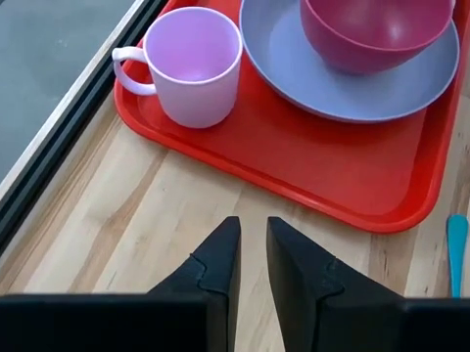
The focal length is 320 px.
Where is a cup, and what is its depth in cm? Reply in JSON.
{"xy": [190, 53], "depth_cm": 31.8}
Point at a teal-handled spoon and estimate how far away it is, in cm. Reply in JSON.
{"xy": [457, 226], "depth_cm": 31.5}
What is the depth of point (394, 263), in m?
0.303
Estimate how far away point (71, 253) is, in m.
0.298
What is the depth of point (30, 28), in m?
1.490
